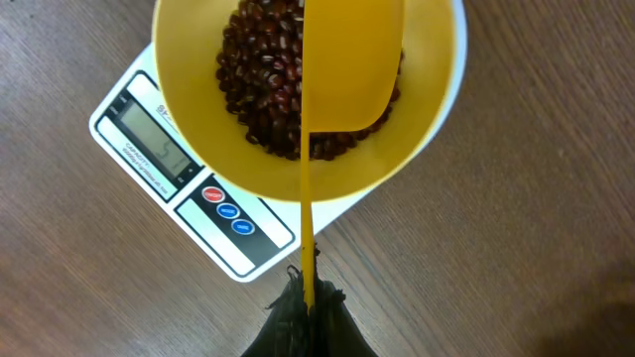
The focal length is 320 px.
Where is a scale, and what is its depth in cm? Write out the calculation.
Location: (241, 226)
Opposite edges: (116, 84), (279, 261)
Size in the image = sqrt((279 - 116)^2 + (261 - 84)^2) = 241 px
Real size ≈ 15.2 cm
Distance from the camera = focal length * real size / size in the image = 320 * 15.2 / 241 = 20.2 cm
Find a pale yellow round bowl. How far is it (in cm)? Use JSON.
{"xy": [190, 20], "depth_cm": 14.3}
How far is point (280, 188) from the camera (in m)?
0.150
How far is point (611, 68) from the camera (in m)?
0.197
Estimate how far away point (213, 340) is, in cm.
26.0
